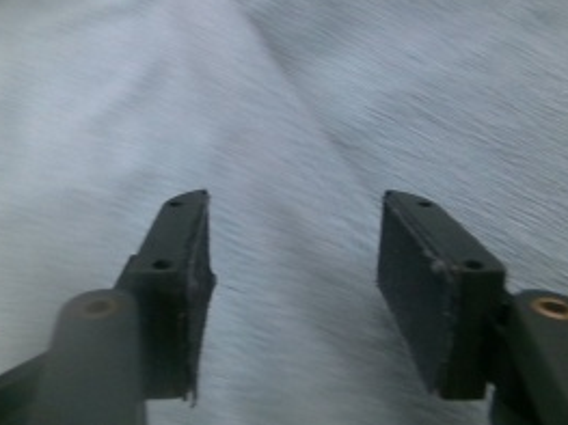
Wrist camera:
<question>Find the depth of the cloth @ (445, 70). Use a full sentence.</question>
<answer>From where the picture was taken, the cloth @ (445, 70) is about 0.19 metres away.</answer>
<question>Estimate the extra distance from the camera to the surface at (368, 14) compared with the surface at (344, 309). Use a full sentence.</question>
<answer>The front-to-back separation from the surface at (344, 309) back to the surface at (368, 14) is 0.06 metres.</answer>
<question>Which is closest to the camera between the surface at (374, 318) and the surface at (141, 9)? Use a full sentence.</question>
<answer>In this photo, of the surface at (374, 318) and the surface at (141, 9), the one closer to the camera is the surface at (374, 318).</answer>
